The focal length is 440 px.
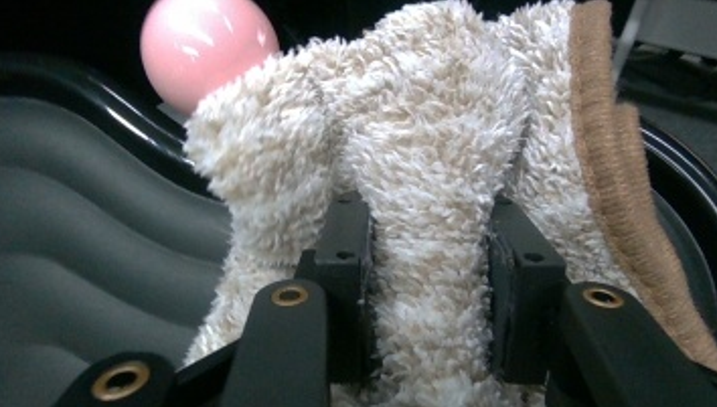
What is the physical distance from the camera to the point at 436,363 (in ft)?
0.28

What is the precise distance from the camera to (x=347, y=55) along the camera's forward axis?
0.12 m

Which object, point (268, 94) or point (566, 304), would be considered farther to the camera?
point (268, 94)

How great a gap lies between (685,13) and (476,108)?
1541 millimetres

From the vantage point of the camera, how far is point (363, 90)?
0.12 meters

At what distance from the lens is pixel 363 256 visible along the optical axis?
0.08m

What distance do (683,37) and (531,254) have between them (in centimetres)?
159.5

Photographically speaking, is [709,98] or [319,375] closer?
[319,375]

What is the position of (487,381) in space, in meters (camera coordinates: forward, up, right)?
(0.085, -0.035, 0.025)

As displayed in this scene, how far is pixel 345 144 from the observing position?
4.56 inches

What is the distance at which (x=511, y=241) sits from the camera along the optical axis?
0.08 metres

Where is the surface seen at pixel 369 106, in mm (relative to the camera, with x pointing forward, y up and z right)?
(113, 25, 3)

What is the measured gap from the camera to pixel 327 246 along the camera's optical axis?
85 millimetres

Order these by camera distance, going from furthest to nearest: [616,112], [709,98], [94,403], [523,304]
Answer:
[709,98] → [616,112] → [523,304] → [94,403]

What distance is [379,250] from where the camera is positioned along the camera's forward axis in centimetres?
9.7

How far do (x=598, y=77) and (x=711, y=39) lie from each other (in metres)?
1.55

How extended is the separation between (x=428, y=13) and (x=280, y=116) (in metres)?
0.05

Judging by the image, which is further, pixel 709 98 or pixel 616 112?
pixel 709 98

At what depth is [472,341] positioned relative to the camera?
0.09m

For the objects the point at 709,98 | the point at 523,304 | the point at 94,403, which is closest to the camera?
the point at 94,403

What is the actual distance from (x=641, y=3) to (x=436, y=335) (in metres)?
1.54

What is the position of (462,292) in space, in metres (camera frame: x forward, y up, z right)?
(0.089, -0.018, 0.021)
